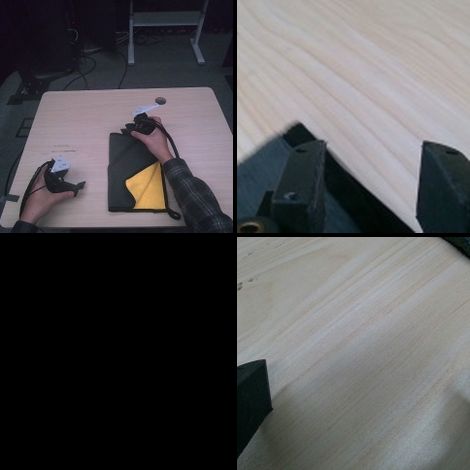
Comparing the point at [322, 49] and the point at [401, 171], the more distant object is the point at [322, 49].
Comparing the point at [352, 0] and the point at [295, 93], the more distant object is the point at [352, 0].
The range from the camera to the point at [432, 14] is 225 mm.
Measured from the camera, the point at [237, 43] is 224 mm away.
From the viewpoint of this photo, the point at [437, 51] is 204 mm away.
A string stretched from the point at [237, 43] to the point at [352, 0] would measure 77 mm.
